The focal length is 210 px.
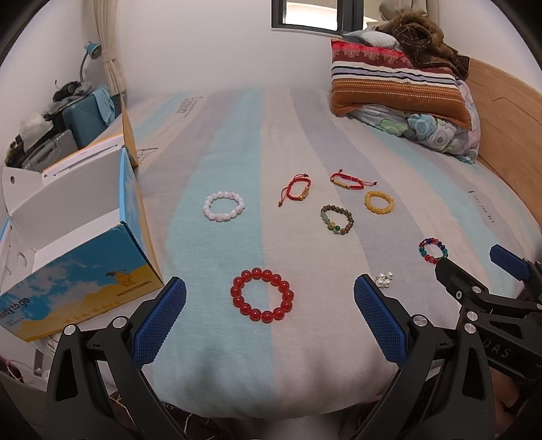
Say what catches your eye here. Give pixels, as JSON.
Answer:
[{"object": "red bead bracelet", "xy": [262, 294]}]

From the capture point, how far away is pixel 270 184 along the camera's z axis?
396mm

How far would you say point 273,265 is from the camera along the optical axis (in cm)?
27.0

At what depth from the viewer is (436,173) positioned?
490 mm

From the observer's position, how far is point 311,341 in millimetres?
200

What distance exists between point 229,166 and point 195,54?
100.1 centimetres

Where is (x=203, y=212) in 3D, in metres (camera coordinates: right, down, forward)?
(-0.110, -0.018, 0.337)

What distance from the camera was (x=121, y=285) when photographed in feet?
0.640

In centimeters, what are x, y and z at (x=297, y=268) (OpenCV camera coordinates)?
(3.8, 6.0, 26.7)

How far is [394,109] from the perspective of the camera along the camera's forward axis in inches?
26.70

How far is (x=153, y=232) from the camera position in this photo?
12.02 inches

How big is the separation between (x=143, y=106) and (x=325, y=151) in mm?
1048

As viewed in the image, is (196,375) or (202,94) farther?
(202,94)

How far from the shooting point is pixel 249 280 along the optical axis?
0.254 m

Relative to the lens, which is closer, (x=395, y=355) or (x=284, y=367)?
(x=395, y=355)

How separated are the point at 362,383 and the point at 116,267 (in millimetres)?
296

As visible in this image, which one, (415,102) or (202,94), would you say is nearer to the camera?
(415,102)

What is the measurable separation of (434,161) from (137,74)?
1.634 meters
